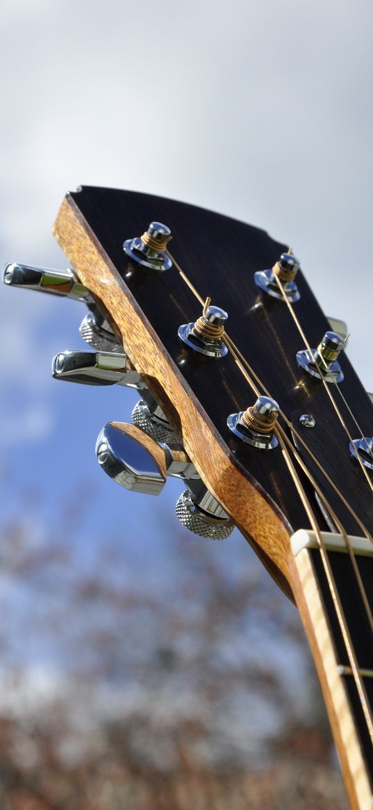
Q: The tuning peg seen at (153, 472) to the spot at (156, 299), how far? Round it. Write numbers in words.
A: Six centimetres
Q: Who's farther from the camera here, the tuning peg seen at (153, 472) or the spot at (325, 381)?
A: The spot at (325, 381)
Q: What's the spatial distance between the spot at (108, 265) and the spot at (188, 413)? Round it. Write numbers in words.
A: Five centimetres
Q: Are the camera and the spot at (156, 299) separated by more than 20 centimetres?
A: Yes
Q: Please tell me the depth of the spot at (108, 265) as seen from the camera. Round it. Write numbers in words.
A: Thirty-five centimetres
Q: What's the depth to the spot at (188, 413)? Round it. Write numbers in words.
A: Thirty-one centimetres
